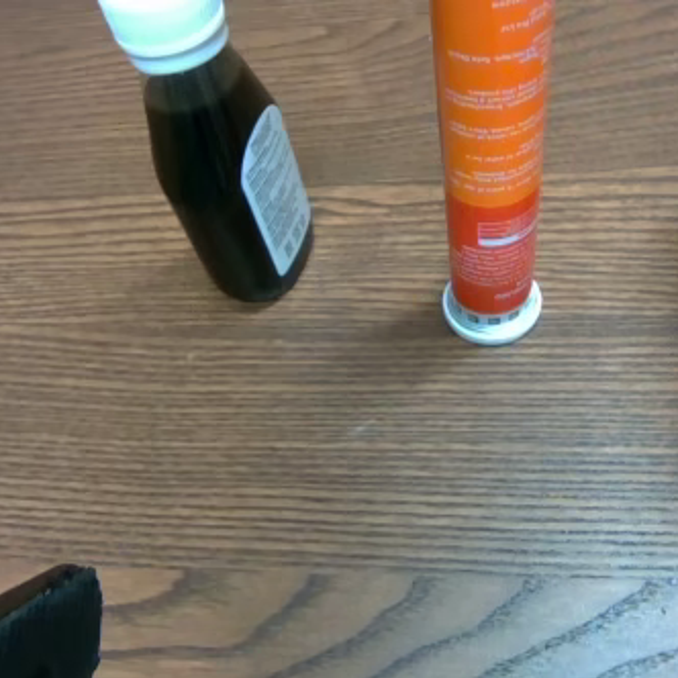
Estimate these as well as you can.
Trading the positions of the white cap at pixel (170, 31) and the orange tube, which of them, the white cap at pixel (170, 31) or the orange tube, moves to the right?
The white cap
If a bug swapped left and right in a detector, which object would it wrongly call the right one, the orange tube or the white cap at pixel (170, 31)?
The white cap
